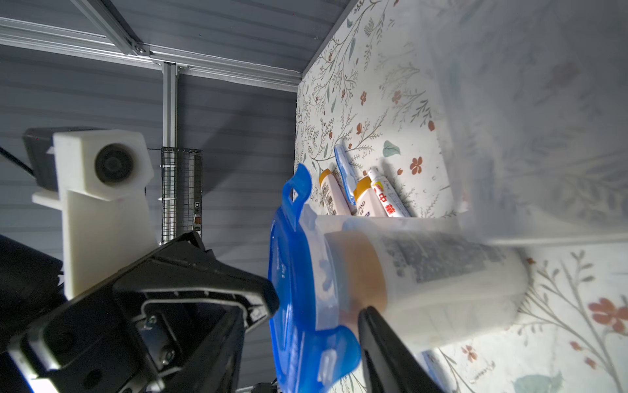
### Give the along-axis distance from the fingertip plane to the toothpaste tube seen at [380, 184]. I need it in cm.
16.3 cm.

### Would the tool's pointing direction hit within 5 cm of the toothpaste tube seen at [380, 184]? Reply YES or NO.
NO.

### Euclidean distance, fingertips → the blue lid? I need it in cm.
1.4 cm.

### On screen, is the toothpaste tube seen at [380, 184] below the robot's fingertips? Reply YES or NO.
NO.

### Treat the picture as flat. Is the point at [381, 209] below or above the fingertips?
Above.

